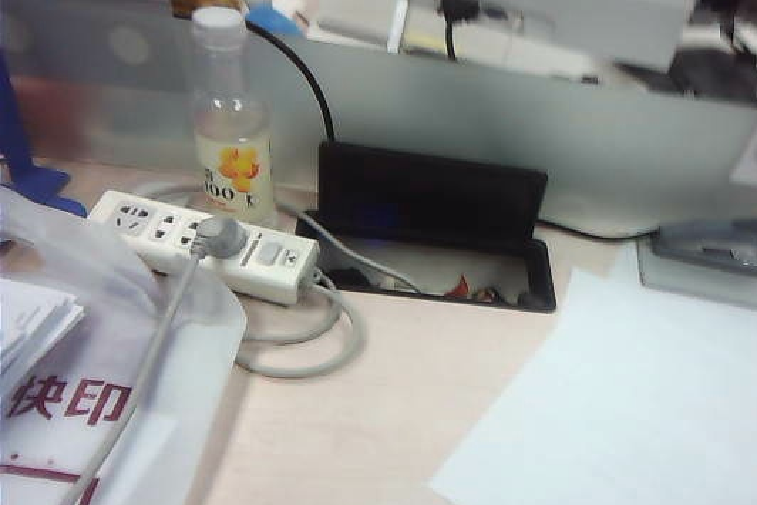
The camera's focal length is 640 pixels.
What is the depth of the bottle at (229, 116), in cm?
51.9
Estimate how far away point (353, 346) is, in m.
0.559
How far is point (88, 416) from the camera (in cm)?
43.5
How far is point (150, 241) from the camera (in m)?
0.556
